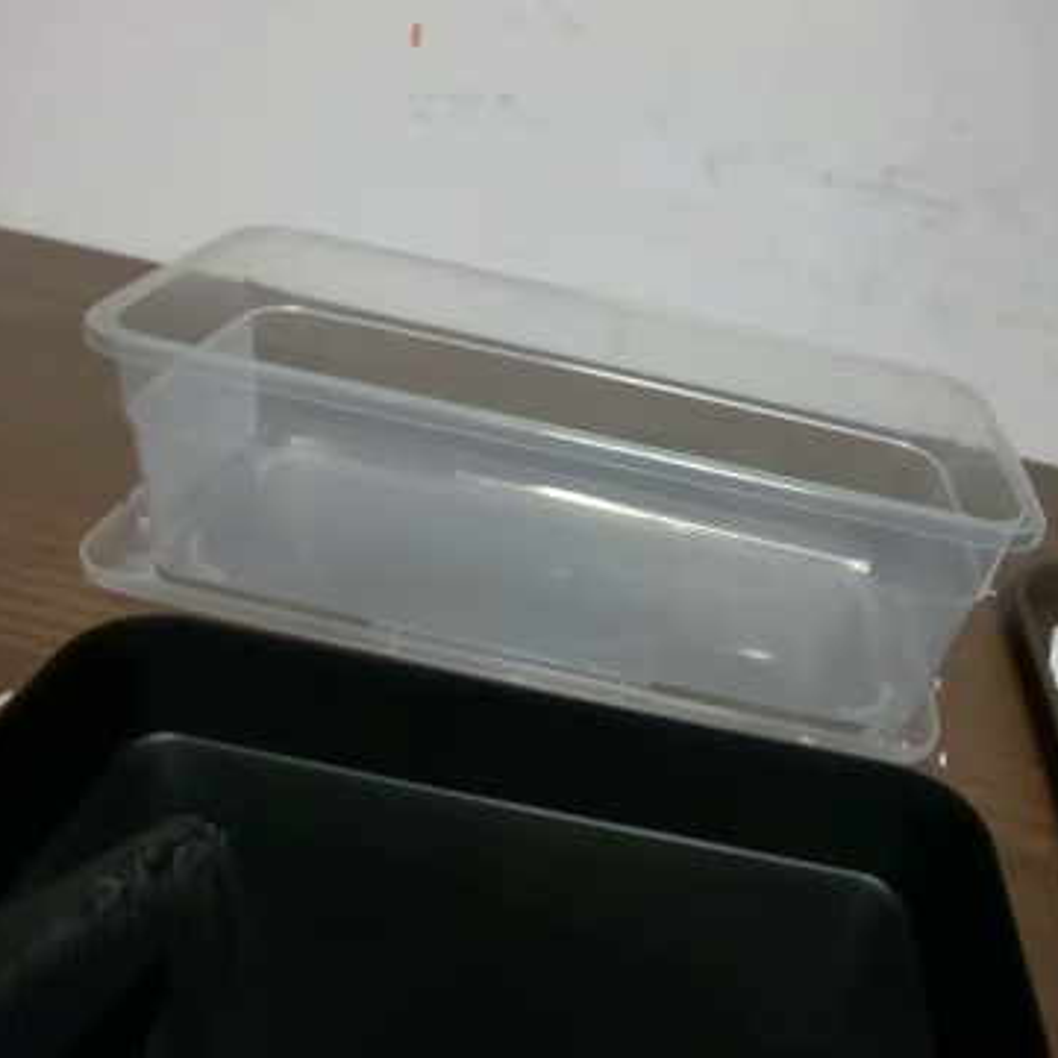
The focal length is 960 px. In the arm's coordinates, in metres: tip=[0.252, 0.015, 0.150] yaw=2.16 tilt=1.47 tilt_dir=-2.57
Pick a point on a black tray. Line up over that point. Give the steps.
Black tray: pixel (556, 877)
Where the gripper would land: below the image
Gap right in the image ~ 0.005 m
Gap up in the image ~ 0.121 m
Image right, in the arm's axes = (cos(yaw), sin(yaw)) = (cos(2.16), sin(2.16)) = (-0.556, 0.831)
Image up, in the arm's axes = (-sin(yaw), cos(yaw)) = (-0.831, -0.556)
Move = gap right * image right + gap up * image up = 0.005 * (-0.556, 0.831) + 0.121 * (-0.831, -0.556) = (-0.103, -0.063) m
Target = tip + move = (0.252, 0.015) + (-0.103, -0.063) = (0.149, -0.048) m
Distance to move = sqrt((-0.103)**2 + (-0.063)**2) = 0.121 m
Lined up already (within 0.02 m)? 0.121 >= 0.02, so no
